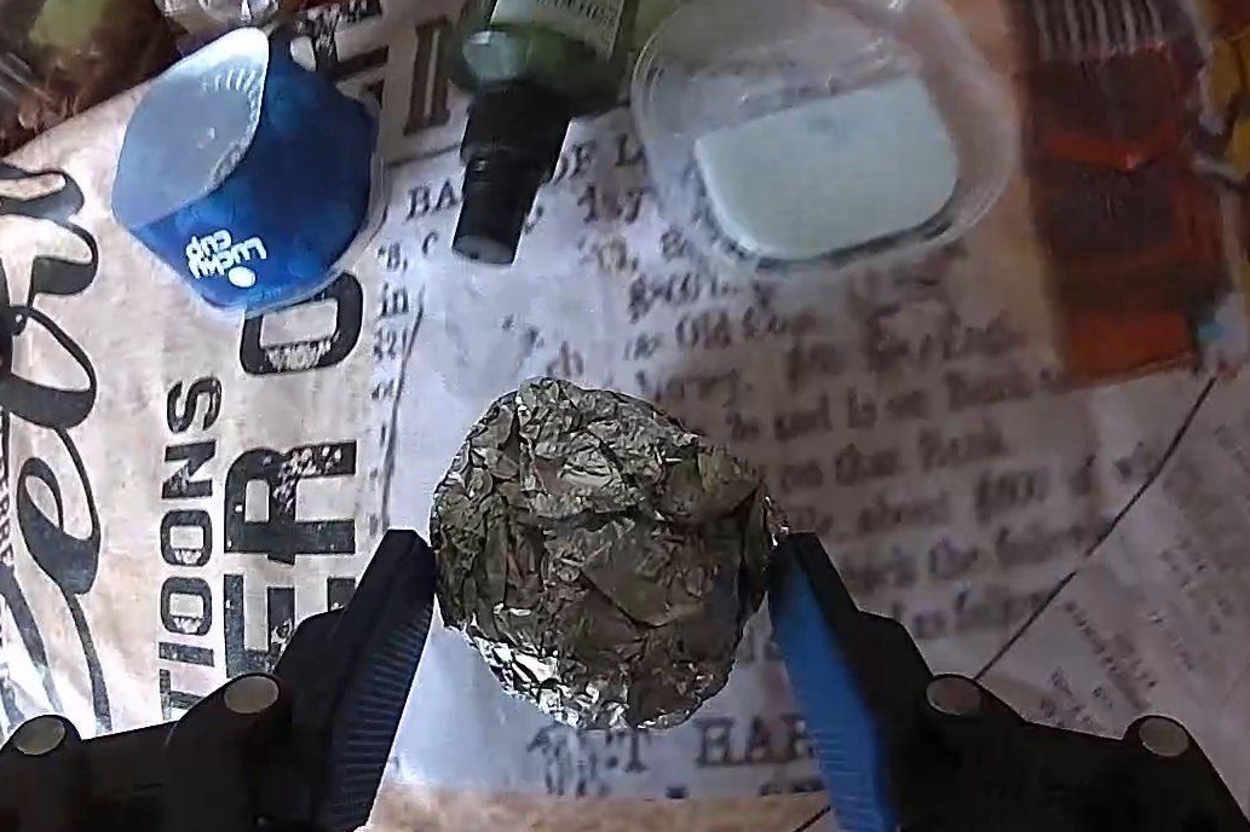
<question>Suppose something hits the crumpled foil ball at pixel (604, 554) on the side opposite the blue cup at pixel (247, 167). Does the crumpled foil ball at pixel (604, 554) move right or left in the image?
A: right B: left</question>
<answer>B</answer>
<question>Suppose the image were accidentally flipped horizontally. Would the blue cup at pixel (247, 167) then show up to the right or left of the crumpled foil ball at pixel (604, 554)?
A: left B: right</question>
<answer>B</answer>
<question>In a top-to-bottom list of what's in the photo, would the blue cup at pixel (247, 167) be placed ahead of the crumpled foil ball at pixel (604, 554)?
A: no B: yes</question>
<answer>B</answer>
